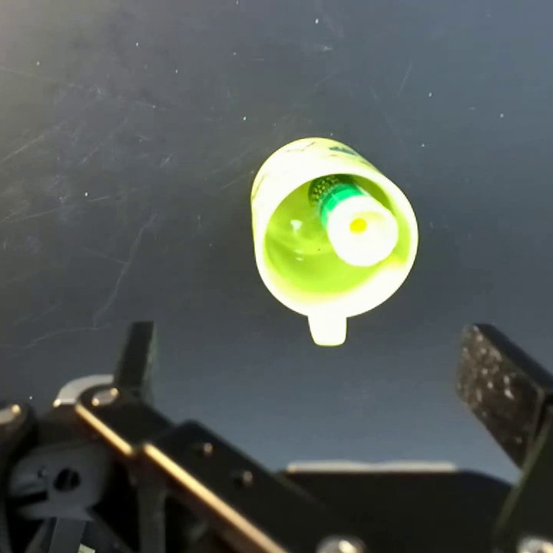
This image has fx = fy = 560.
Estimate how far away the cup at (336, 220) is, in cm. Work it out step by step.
Physical size ≈ 8.7 cm
Opposite edges: (267, 288), (383, 174)
Size in pixels = sqrt((383 - 267)^2 + (288 - 174)^2) = 163 px
Depth = focal length * physical size / size in pixels = 560 * 8.7 / 163 = 29.9 cm
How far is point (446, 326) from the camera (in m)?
0.423
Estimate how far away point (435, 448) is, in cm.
46.7
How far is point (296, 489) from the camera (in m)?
0.080
